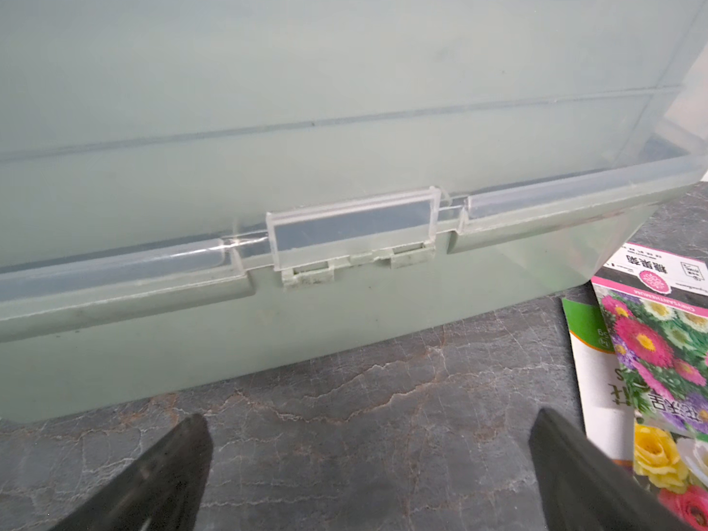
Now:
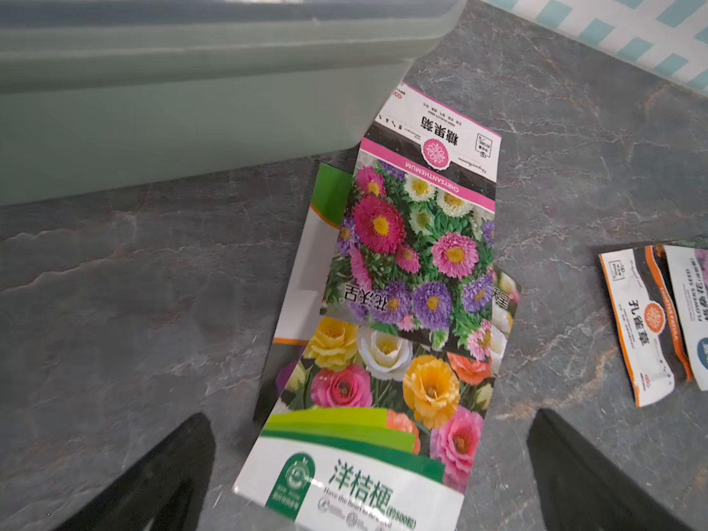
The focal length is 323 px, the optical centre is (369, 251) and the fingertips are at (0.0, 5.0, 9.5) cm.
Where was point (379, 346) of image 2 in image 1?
out of view
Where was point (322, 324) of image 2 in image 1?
[637, 438]
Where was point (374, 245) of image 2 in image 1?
[650, 359]
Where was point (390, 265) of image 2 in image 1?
[676, 378]
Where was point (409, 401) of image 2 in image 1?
out of view
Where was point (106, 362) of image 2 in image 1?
[455, 474]
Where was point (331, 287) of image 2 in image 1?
[635, 396]
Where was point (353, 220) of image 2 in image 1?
[620, 338]
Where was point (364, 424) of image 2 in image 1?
out of view
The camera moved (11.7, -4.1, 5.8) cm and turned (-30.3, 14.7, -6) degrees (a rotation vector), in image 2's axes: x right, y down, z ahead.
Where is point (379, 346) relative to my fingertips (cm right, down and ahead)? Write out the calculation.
Same point in image 1: out of view, so can't triangulate
Depth by eye: about 19.2 cm
Right of the camera: about 0.6 cm
Down from the camera: about 5.3 cm
From the fingertips = (right, down, depth) - fingertips = (0.6, 5.3, 19.2) - (0.0, 5.0, 9.5) = (0.6, 0.3, 9.7) cm
Between the fingers? no
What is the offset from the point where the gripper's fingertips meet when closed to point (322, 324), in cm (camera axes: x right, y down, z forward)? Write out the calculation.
Same point in image 1: (637, 438)
Lens distortion: small
Without the rotation = (637, 438) rotated by (30.3, -14.7, 6) degrees = (487, 254)
Shift in x = 487 - 322 = 165 px
Pixels from centre = 487 - 369 = 118 px
Depth = (focal length * move right - pixels from centre * move ahead) / shift = (323 * 11.7 - 118 * 5.8) / 165 = (3779.1 - 684.4) / 165 = 3094.7 / 165 = 18.8 cm
Right of the camera: about -2.7 cm
Down from the camera: about 4.0 cm
From the fingertips = (right, down, depth) - fingertips = (-2.7, 4.0, 18.8) - (0.0, 5.0, 9.5) = (-2.7, -1.0, 9.3) cm
Between the fingers? no
